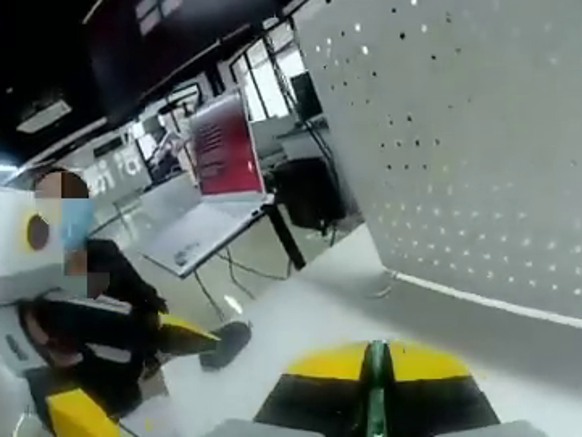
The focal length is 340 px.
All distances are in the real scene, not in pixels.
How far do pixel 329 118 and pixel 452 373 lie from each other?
378mm

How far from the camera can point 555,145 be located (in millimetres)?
190

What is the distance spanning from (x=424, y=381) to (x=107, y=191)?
6649 millimetres

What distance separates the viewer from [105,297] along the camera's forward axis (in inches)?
8.91

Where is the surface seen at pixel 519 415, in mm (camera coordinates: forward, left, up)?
(208, -179, -179)

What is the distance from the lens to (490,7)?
176 mm

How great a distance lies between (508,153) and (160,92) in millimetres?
724

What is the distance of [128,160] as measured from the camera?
578.0cm

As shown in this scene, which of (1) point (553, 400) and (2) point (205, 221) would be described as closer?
(1) point (553, 400)

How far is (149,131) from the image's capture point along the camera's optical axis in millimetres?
5649

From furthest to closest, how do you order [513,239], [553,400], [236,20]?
[236,20] → [513,239] → [553,400]

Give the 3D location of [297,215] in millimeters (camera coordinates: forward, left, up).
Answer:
(2948, -56, 27)

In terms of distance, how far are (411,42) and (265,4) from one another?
14.19 inches

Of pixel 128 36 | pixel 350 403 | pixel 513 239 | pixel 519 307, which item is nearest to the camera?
pixel 350 403

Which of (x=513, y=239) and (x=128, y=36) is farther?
(x=128, y=36)

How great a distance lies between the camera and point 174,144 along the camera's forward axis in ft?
15.18

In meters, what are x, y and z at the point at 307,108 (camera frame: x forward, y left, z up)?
(2.922, -0.123, 0.966)

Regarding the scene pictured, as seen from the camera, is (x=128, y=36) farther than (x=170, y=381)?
Yes

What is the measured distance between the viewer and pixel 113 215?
5759mm

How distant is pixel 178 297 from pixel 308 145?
166.2cm

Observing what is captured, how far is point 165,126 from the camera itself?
5.57 metres

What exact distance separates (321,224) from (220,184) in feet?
6.25

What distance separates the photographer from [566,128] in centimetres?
17.6
